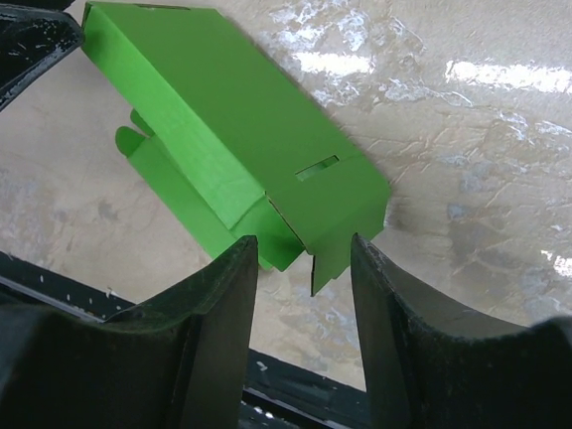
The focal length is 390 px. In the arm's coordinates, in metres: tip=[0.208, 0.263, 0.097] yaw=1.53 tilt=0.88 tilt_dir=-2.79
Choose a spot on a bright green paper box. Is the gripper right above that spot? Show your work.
Bright green paper box: pixel (239, 153)
Spot straight below the gripper: (304, 242)
Offset right in the image ≈ -0.029 m
Offset up in the image ≈ 0.035 m
Image right, in the arm's axes = (cos(yaw), sin(yaw)) = (cos(1.53), sin(1.53)) = (0.041, 0.999)
Image up, in the arm's axes = (-sin(yaw), cos(yaw)) = (-0.999, 0.041)
Move = offset right · image right + offset up · image up = -0.029 · (0.041, 0.999) + 0.035 · (-0.999, 0.041) = (-0.036, -0.028) m
New position = tip + move = (0.208, 0.263) + (-0.036, -0.028) = (0.172, 0.235) m
Length of the move = √((-0.036)² + (-0.028)²) = 0.046 m
Lined up (within 0.02 m)? 0.046 ≥ 0.02, so no
